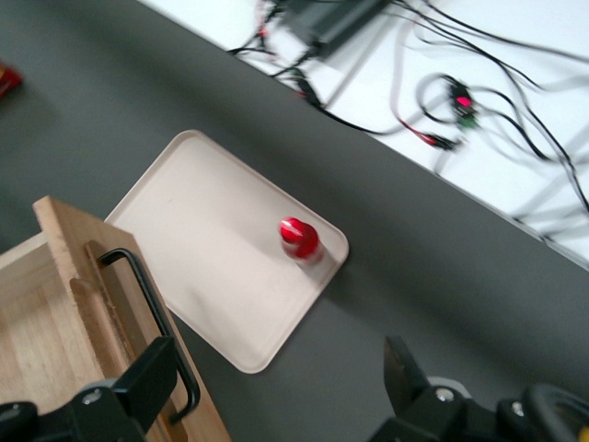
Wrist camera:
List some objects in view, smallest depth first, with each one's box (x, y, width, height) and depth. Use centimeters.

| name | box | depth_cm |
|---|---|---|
| wooden drawer | [0, 197, 230, 245] | 32.9 |
| red bottle | [279, 217, 44, 49] | 43.1 |
| beige tray | [107, 131, 241, 242] | 62.0 |
| dark gray electronic box | [283, 0, 107, 58] | 64.9 |

